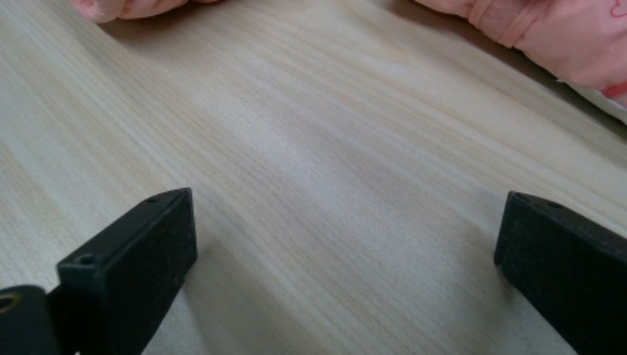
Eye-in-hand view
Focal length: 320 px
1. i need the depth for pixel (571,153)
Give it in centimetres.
11.6 centimetres.
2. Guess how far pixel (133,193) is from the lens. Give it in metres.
0.108 metres.
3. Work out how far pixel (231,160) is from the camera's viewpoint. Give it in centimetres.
11.4 centimetres.
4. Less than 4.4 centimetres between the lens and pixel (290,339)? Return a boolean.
False
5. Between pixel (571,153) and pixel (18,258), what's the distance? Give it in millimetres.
188 millimetres.
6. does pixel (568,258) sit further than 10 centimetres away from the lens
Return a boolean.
False
